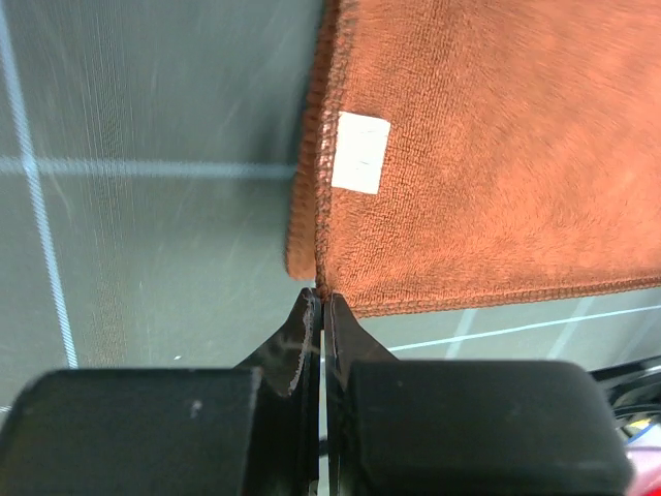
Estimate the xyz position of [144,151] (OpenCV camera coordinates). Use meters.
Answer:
(-0.061, -0.032, 0.131)

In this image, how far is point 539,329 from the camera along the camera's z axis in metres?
0.284

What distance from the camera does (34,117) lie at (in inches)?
4.55

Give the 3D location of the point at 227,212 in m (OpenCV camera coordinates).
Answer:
(-0.039, -0.014, 0.153)

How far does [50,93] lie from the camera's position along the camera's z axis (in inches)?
4.48

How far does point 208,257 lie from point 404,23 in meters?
0.110

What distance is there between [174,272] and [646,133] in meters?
0.219

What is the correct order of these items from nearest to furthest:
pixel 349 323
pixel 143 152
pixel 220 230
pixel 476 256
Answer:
pixel 349 323 → pixel 143 152 → pixel 220 230 → pixel 476 256

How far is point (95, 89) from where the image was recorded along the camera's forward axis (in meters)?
0.117

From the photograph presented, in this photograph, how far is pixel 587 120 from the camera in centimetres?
17.4

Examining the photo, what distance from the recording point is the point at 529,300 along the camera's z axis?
0.205 m

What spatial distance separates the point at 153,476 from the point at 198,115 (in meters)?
0.122

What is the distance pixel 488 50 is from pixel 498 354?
8.28 inches

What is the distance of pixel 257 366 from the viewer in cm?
8.0

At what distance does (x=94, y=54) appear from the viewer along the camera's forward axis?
0.369 feet

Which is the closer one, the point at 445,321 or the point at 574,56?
the point at 574,56

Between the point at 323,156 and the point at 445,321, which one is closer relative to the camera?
the point at 323,156
